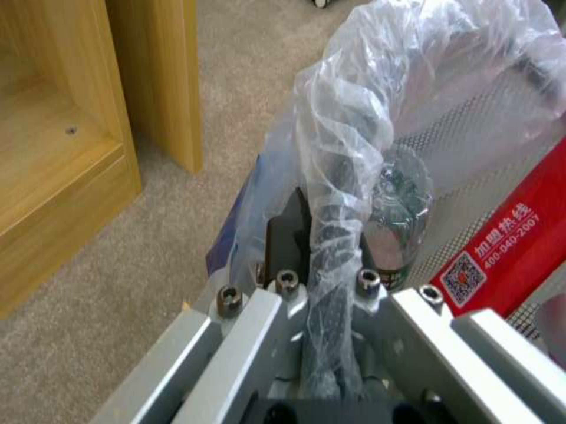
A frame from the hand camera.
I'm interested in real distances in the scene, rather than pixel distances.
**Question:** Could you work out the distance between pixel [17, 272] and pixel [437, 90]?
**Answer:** 47.4 centimetres

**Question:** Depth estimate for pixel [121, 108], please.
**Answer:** 39.9 centimetres

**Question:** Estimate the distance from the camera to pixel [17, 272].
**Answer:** 35.7 centimetres

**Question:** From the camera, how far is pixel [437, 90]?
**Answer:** 14.9 centimetres

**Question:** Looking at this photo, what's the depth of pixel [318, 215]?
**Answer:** 11.0 centimetres

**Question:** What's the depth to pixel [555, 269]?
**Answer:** 16.2 centimetres

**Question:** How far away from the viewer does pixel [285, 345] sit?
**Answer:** 9.2 centimetres

